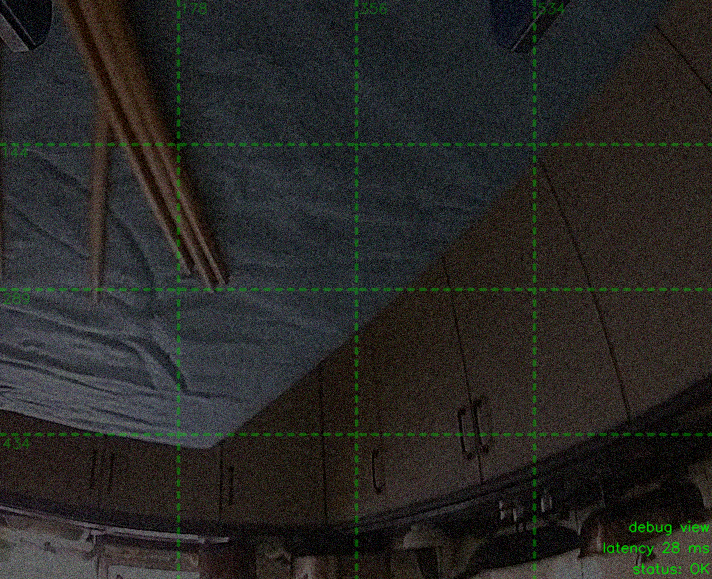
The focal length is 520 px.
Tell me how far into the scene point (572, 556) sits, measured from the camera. In this image, the depth of point (572, 556) is roughly 53.2 inches.
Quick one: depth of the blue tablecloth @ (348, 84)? Seen from the camera, the blue tablecloth @ (348, 84) lies at a depth of 7.7 inches.
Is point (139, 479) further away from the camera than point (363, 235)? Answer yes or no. yes
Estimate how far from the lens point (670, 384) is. Point (670, 384) has a depth from the camera of 28.0 inches.
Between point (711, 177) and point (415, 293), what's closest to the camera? Between point (711, 177) and point (415, 293), the one that comes first in depth is point (711, 177).
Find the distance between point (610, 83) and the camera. Point (610, 83) sits 34.9 inches from the camera.
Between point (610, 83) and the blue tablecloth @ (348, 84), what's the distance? The distance from point (610, 83) to the blue tablecloth @ (348, 84) is 36.0 inches.
